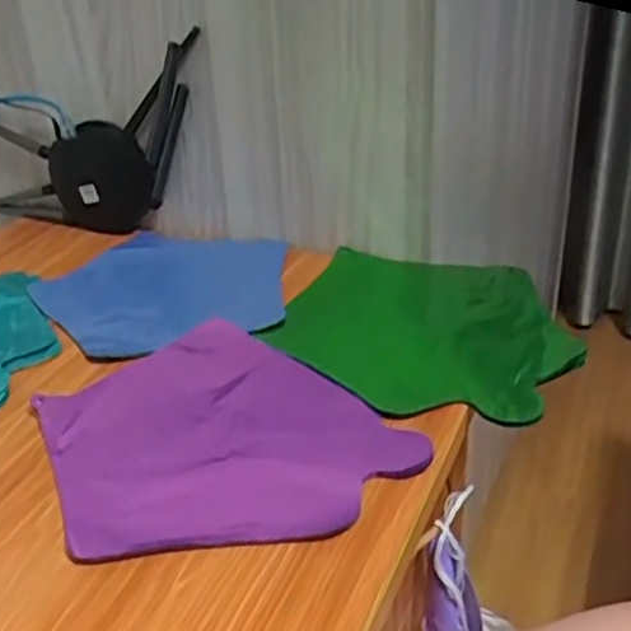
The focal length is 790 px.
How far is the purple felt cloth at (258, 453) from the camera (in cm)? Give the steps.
Edges: (55, 478), (430, 440)
True size: about 25.1 cm
Size in pixels = sqrt((430 - 55)^2 + (478 - 440)^2) = 377 px
Distance = focal length * true size / size in pixels = 790 * 25.1 / 377 = 52.6 cm
